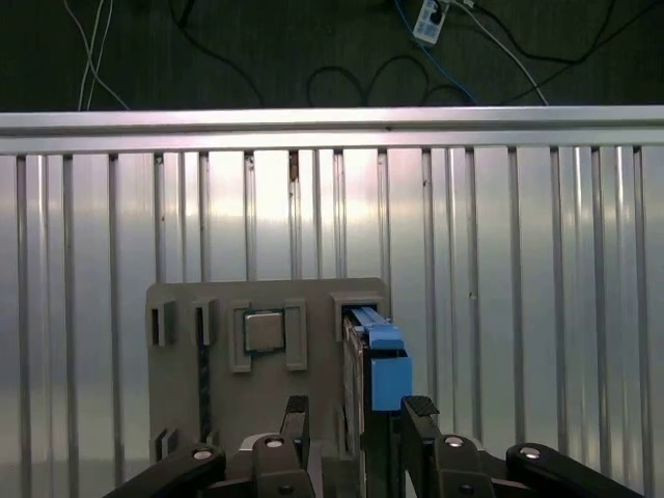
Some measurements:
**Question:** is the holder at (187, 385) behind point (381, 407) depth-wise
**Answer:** Yes

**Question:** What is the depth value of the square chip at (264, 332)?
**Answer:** About 34.6 cm

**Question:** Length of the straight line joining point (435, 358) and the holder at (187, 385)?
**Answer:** About 21.9 cm

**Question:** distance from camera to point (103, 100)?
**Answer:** About 119.7 cm

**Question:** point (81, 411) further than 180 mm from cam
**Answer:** Yes

